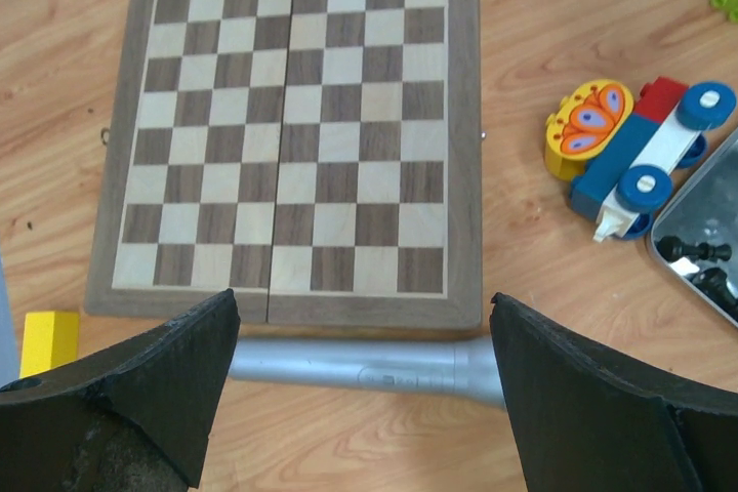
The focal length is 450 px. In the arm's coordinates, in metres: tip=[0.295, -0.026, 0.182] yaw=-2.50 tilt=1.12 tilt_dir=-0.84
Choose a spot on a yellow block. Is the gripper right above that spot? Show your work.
Yellow block: pixel (50, 342)
Where the gripper would land: (402, 325)
Offset right in the picture ≈ -0.259 m
Offset up in the picture ≈ -0.015 m
Picture right, in the arm's axes = (cos(yaw), sin(yaw)) = (cos(-2.50), sin(-2.50)) = (-0.801, -0.598)
Picture up, in the arm's axes = (-sin(yaw), cos(yaw)) = (0.598, -0.801)
Move = offset right × picture right + offset up × picture up = -0.259 × (-0.801, -0.598) + (-0.015) × (0.598, -0.801) = (0.198, 0.167) m
New position = tip + move = (0.295, -0.026) + (0.198, 0.167) = (0.493, 0.141) m
Length of the move = √(0.198² + 0.167²) = 0.259 m
Lined up (within 0.02 m)? 0.259 ≥ 0.02, so no
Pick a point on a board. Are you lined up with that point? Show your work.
Board: pixel (291, 192)
Where the gripper would land: (402, 325)
Offset right in the picture ≈ -0.079 m
Offset up in the picture ≈ 0.093 m
Picture right, in the arm's axes = (cos(yaw), sin(yaw)) = (cos(-2.50), sin(-2.50)) = (-0.801, -0.598)
Picture up, in the arm's axes = (-sin(yaw), cos(yaw)) = (0.598, -0.801)
Move = offset right × picture right + offset up × picture up = -0.079 × (-0.801, -0.598) + 0.093 × (0.598, -0.801) = (0.119, -0.027) m
New position = tip + move = (0.295, -0.026) + (0.119, -0.027) = (0.414, -0.053) m
Length of the move = √(0.119² + (-0.027)²) = 0.122 m
Lined up (within 0.02 m)? 0.122 ≥ 0.02, so no
